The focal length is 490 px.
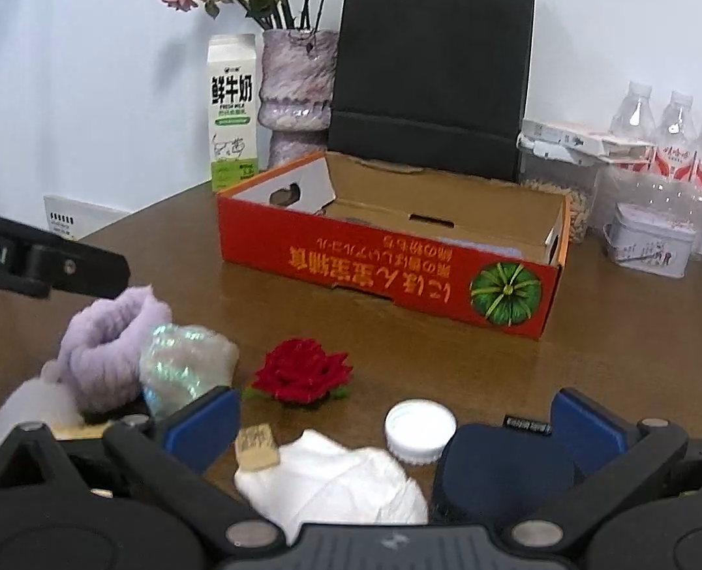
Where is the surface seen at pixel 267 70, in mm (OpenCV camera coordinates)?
(-124, -304, 640)

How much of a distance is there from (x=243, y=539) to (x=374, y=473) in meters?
0.206

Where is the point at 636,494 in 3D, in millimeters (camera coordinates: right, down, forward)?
(44, 34, 62)

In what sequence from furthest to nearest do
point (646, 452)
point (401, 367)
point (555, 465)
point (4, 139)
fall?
1. point (4, 139)
2. point (401, 367)
3. point (555, 465)
4. point (646, 452)

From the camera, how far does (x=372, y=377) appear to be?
13.43 inches

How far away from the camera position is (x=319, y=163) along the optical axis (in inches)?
24.92

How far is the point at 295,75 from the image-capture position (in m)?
0.625

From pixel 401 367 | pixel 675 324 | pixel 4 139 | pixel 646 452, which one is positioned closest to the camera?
pixel 646 452

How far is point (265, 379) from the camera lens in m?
0.303

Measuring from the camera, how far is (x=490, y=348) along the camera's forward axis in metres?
0.375

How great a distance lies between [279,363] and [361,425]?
6.5 centimetres

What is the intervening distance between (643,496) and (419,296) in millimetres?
353

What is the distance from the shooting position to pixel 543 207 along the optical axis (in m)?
0.550

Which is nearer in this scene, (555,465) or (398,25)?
(555,465)

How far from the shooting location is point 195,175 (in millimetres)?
933

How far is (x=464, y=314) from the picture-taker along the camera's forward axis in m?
0.403

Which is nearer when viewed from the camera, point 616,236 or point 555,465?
point 555,465

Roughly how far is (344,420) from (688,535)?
10.47 inches

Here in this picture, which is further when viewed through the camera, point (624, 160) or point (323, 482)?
point (624, 160)

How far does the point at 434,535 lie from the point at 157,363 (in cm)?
24.6

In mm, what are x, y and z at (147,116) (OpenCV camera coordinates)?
(-440, -352, 924)

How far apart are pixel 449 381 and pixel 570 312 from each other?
172 mm

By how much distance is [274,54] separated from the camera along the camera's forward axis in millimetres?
622
